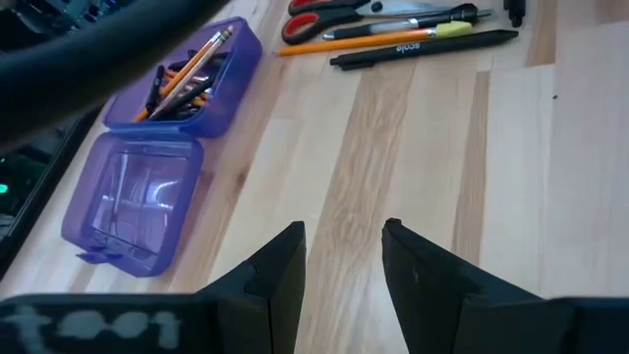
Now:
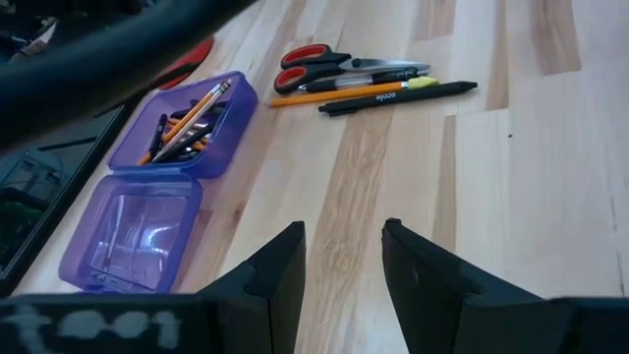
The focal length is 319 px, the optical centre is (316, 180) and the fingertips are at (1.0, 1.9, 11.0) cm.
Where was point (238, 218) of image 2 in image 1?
[242, 183]
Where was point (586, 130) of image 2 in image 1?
out of view
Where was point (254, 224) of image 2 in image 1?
[258, 190]
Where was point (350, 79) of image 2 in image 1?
[368, 26]
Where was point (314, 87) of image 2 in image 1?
[326, 36]
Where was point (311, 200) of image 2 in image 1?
[320, 166]
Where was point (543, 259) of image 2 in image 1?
[586, 239]
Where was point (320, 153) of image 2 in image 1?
[332, 112]
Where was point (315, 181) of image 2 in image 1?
[326, 144]
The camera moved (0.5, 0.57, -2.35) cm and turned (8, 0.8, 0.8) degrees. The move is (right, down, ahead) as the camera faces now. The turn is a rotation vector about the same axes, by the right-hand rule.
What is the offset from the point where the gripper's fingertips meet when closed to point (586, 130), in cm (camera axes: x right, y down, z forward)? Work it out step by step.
Same point in image 1: out of view, so can't triangulate
Estimated depth ≈ 19.6 cm
Right of the camera ≈ 16.8 cm
Down from the camera ≈ -3.1 cm
Offset = (right, down, depth) - fingertips = (16.8, -3.1, 19.6) - (1.0, 1.9, 11.0) = (15.8, -5.0, 8.6) cm
Would closing now pinch that exact spot? no
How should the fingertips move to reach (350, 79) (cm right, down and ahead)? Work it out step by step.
Same point in image 1: (368, 26)
Lens distortion: small
Without the rotation = (368, 26) rotated by (-8, -0.8, -0.8) degrees = (359, 77)
Parallax in x = 359 - 350 = 9 px, too small to triangulate
Estimated depth ≈ 32.5 cm
Right of the camera = (x - centre x) × depth / focal length = (350 - 316) × 32.5 / 319 = 3.5 cm
Down from the camera = (y - centre y) × depth / focal length = (79 - 180) × 32.5 / 319 = -10.3 cm
Offset = (right, down, depth) - fingertips = (3.5, -10.3, 32.5) - (1.0, 1.9, 11.0) = (2.5, -12.2, 21.5) cm
Would closing now pinch that exact spot? no
